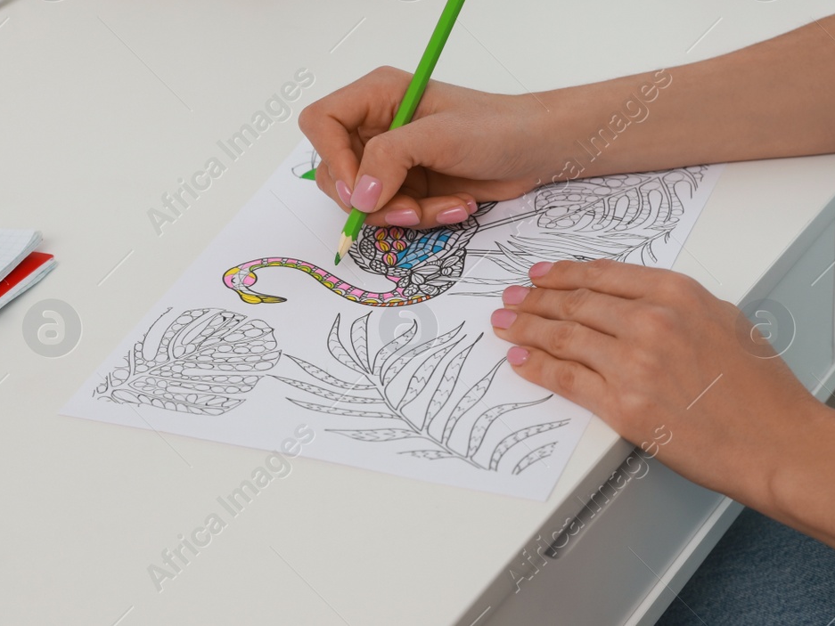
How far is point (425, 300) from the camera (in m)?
0.637
